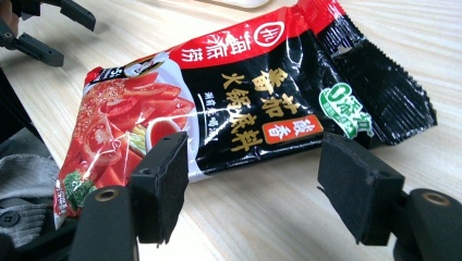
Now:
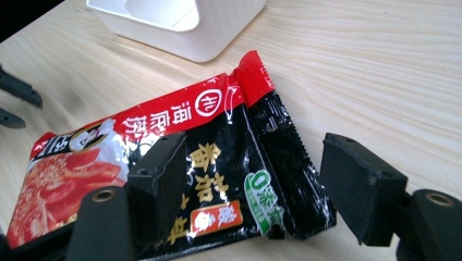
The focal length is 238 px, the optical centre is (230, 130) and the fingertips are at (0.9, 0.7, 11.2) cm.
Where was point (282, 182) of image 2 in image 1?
[365, 93]
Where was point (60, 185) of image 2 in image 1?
[121, 101]
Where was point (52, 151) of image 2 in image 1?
[108, 77]
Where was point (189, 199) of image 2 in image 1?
[256, 116]
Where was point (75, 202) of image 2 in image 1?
[138, 115]
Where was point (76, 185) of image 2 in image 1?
[138, 101]
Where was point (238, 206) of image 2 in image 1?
[314, 118]
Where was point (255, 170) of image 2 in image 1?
[332, 85]
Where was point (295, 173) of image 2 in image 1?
[382, 81]
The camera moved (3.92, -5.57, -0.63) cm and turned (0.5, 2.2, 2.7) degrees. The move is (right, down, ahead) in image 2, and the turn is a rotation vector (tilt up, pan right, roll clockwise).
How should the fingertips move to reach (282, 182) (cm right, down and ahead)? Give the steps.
Match in image 1: (365, 93)
Lens distortion: small
Corrected for the turn = (365, 93) rotated by (-0.5, -2.2, -2.7) degrees = (351, 90)
Shift in y = 90 - 182 = -92 px
Pixels from centre = 90 - 130 = -40 px
Depth = (focal length * move down - pixels from centre * move ahead) / shift = (238 * (-5.57) - (-40) * (-0.63)) / (-92) = (-1325.66 - 25.2) / (-92) = -1350.86 / (-92) = 14.7 cm
Right of the camera = (x - centre x) * depth / focal length = (282 - 230) * 14.7 / 238 = 3.2 cm
Down from the camera = (y - centre y) * depth / focal length = (182 - 130) * 14.7 / 238 = 3.2 cm
Offset = (right, down, depth) - fingertips = (3.2, 3.2, 14.7) - (0.9, 0.7, 11.2) = (2.3, 2.5, 3.5) cm
Between the fingers? no
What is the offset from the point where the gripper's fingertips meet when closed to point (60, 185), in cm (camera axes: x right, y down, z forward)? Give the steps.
Match in image 1: (121, 101)
Lens distortion: small
Corrected for the turn = (121, 101) rotated by (-0.5, -2.2, -2.7) degrees = (109, 108)
Shift in y = 108 - 185 = -77 px
Pixels from centre = 108 - 130 = -22 px
Depth = (focal length * move down - pixels from centre * move ahead) / shift = (238 * (-5.57) - (-22) * (-0.63)) / (-77) = (-1325.66 - 13.86) / (-77) = -1339.52 / (-77) = 17.4 cm
Right of the camera ≈ -12.6 cm
Down from the camera ≈ 4.1 cm
Offset = (right, down, depth) - fingertips = (-12.6, 4.1, 17.4) - (0.9, 0.7, 11.2) = (-13.5, 3.4, 6.2) cm
Between the fingers? no
